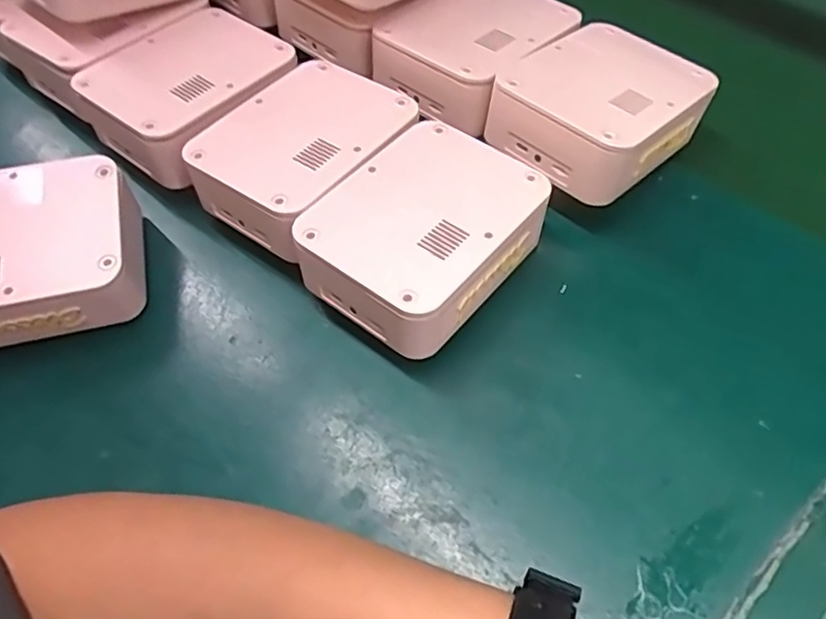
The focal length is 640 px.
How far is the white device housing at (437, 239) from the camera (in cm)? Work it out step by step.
Edges: (497, 150), (342, 314)
Actual size ≈ 13.2 cm
Size in the image = √((497 - 342)² + (314 - 150)²) = 226 px
Depth = focal length × actual size / size in the image = 640 × 13.2 / 226 = 37.4 cm
